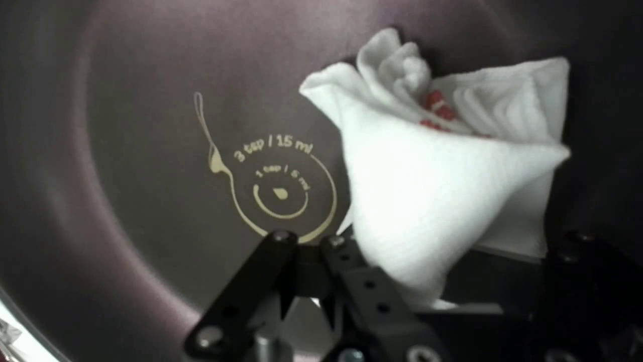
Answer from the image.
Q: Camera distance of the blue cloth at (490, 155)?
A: I can't tell, because I don't see any blue cloth.
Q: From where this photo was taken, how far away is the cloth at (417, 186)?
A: approximately 11.3 cm
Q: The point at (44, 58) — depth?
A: approximately 18.2 cm
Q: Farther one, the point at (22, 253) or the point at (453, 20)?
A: the point at (22, 253)
